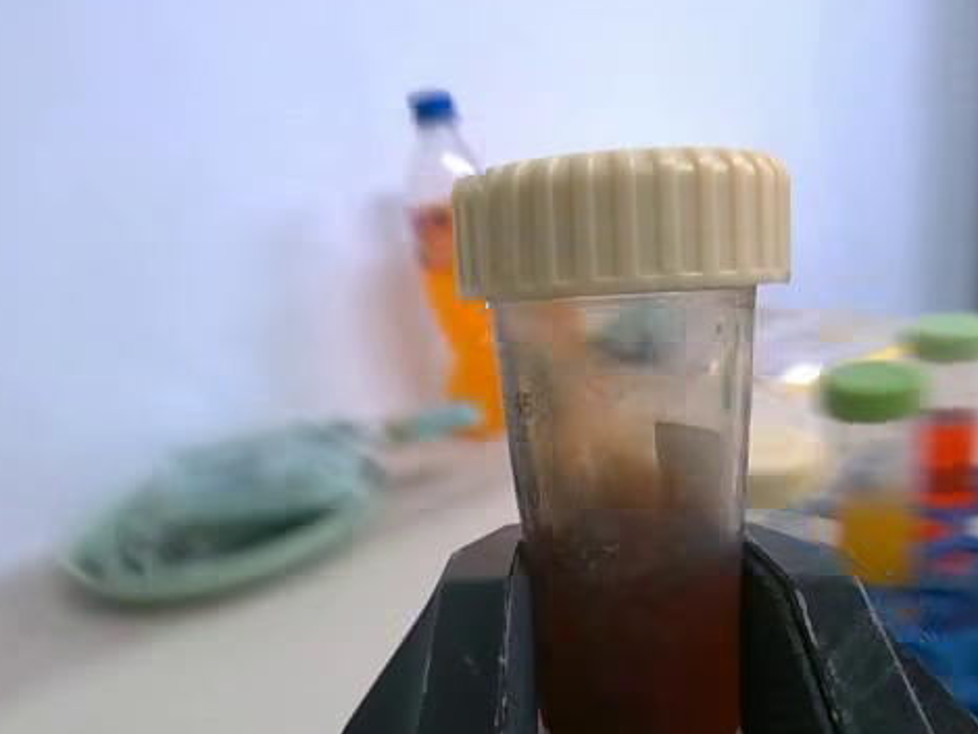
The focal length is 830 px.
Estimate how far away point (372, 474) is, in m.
0.52
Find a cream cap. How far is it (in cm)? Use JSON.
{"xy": [628, 219], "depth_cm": 6.8}
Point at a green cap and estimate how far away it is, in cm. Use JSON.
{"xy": [866, 390], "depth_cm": 26.9}
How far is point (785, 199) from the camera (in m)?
0.07
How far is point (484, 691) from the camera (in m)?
0.07
